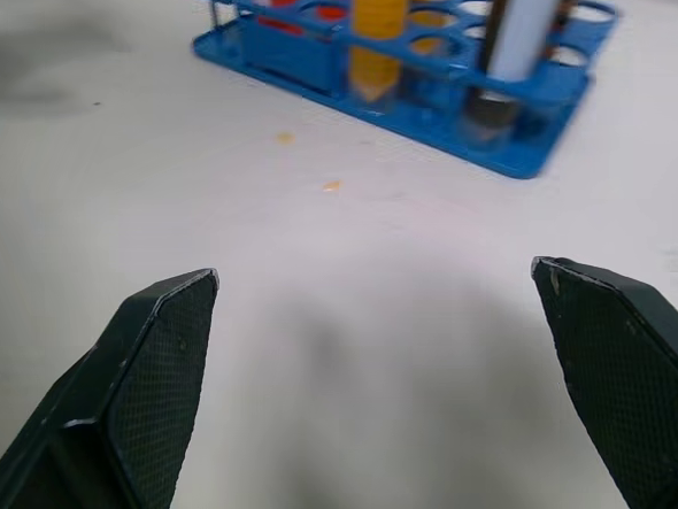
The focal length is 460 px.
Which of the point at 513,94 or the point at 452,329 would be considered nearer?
the point at 452,329

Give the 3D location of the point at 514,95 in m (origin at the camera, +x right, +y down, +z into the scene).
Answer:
(0.082, -0.074, 0.212)

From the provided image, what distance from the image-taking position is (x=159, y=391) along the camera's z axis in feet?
0.228

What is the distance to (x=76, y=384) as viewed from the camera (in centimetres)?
6.0

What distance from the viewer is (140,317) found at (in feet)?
0.230

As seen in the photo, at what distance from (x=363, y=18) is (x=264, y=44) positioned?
0.218 ft

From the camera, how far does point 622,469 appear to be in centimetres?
7.2

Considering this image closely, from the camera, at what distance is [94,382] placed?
60 millimetres

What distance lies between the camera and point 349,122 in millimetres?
257

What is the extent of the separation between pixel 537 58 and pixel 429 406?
0.534 feet

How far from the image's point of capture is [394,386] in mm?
150

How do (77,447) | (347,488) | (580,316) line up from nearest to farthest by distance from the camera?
(77,447) → (580,316) → (347,488)

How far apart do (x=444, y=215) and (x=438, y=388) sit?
0.088 meters

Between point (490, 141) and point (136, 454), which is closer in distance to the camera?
point (136, 454)

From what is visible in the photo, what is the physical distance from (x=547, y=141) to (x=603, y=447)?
20.6cm

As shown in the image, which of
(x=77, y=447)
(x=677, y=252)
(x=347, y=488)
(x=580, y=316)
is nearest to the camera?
(x=77, y=447)

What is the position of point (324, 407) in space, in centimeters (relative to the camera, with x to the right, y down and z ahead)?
(-0.5, 4.9, 14.5)

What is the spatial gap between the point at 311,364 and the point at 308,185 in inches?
3.84

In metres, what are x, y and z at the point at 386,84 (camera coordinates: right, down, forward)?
(0.027, -0.095, 0.254)

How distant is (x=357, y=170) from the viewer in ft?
0.753

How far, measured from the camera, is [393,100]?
0.852 ft

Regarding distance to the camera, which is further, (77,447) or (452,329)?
(452,329)

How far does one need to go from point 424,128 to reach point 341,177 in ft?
0.191
